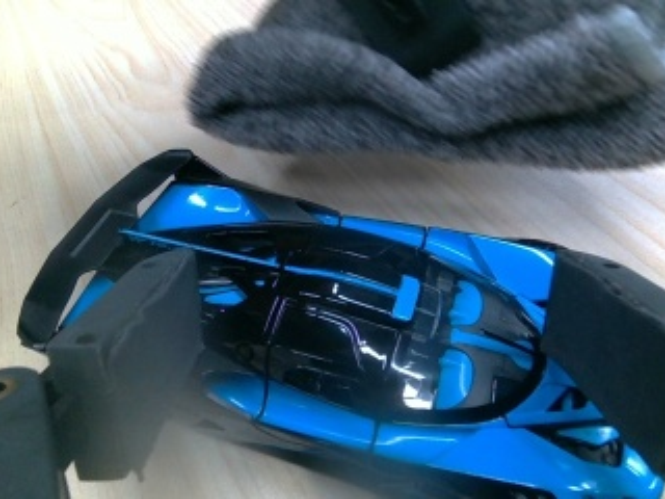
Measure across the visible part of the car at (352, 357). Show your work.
True size ≈ 5.9 cm
Endpoints: (328, 455), (387, 221)
Apparent size = √((387 - 328)² + (455 - 221)²) = 241 px
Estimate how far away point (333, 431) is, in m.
0.090
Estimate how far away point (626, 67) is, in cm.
9.4
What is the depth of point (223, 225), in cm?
12.0
